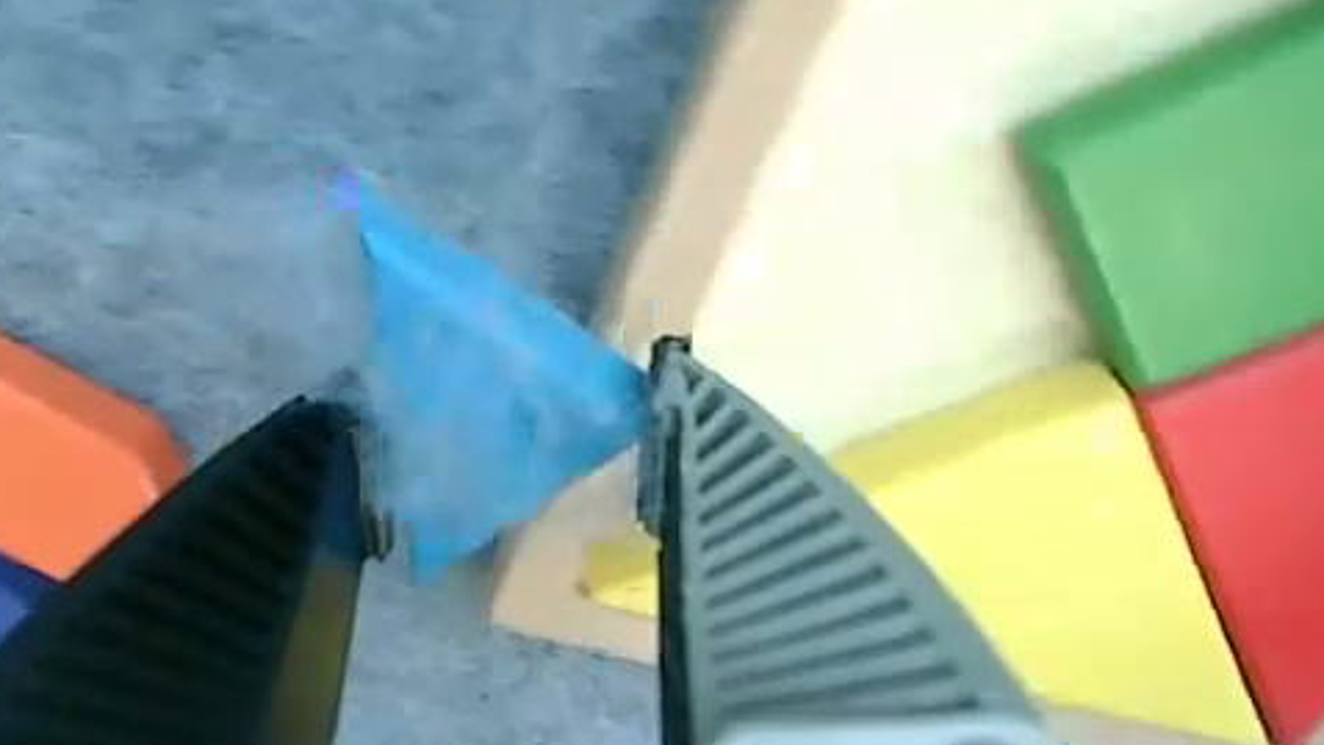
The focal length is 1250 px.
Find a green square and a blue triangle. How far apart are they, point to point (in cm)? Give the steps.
Green square: pixel (1209, 184), depth ≈ 12.9 cm
Blue triangle: pixel (502, 402), depth ≈ 11.9 cm
Offset across the image ≈ 7.6 cm
Depth offset = 12.9 - 11.9 = 1.0 cm
Straight-line distance = √(offset across the image² + depth offset²) = √(7.6² + 1.0²) = 7.7 cm
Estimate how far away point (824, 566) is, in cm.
9.5
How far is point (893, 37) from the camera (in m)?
0.132
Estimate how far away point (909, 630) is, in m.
0.088
